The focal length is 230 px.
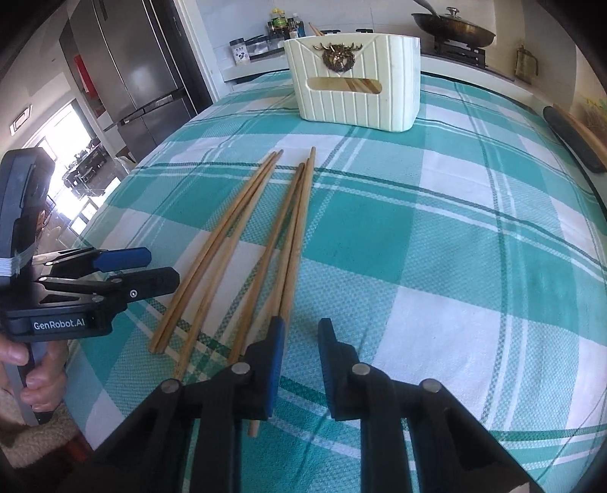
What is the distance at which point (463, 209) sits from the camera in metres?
0.156

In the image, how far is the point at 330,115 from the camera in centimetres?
25.8

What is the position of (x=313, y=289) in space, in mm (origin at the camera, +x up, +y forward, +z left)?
(-17, 145, -8)

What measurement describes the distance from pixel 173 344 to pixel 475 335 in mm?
197

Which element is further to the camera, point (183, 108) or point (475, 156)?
point (183, 108)

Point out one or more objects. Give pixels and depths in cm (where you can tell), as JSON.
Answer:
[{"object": "cloth-covered table", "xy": [474, 235], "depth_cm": 14.1}, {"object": "steel fridge", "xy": [132, 68]}, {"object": "pan", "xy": [451, 27]}, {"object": "holder", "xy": [356, 83], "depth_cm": 20.5}]

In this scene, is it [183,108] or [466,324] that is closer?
[466,324]

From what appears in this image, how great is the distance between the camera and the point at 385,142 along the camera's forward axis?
0.738ft

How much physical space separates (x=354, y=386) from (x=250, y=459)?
8.2cm

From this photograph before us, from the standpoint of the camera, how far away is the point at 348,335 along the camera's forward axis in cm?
12.5

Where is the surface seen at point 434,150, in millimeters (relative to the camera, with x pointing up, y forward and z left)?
(124, 204, -148)

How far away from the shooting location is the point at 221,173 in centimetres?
24.6

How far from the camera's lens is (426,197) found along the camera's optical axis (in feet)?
0.558

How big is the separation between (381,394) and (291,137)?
285 mm

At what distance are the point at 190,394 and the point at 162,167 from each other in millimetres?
365

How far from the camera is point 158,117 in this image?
0.822 metres

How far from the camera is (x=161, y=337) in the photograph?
143mm
